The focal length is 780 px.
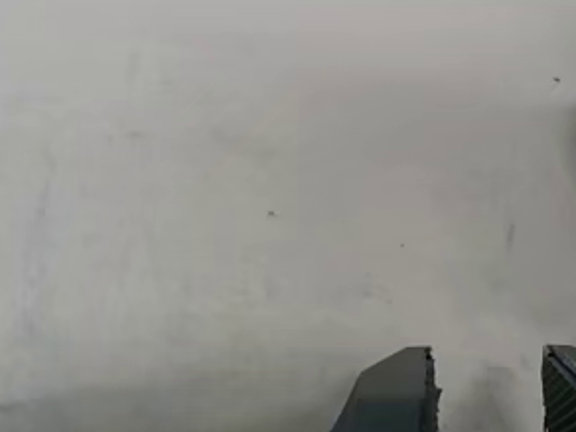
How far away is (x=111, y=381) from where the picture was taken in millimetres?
110

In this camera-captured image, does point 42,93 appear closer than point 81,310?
No

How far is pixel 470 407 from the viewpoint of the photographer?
10.8cm

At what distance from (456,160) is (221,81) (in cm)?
5.2

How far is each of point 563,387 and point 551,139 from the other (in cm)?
9.6

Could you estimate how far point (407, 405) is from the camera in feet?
0.249

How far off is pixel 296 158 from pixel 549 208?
50mm

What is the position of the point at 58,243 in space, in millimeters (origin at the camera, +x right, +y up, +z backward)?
(-36, -5, -131)

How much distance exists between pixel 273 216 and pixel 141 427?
47 mm

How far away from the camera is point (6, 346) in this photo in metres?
0.115

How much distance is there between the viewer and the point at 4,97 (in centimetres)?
16.1

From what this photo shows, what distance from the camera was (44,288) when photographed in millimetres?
123

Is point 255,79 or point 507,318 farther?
point 255,79

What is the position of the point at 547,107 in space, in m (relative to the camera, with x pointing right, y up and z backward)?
(0.060, 0.025, -0.176)

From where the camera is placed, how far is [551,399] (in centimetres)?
8.9

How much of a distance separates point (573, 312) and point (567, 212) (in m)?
0.028

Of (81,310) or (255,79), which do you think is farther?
(255,79)

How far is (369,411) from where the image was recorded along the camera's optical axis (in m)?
0.075

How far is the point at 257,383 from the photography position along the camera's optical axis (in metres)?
0.111

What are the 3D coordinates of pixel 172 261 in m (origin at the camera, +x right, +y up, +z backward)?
(-0.018, -0.008, -0.129)

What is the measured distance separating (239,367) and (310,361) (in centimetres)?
1.0
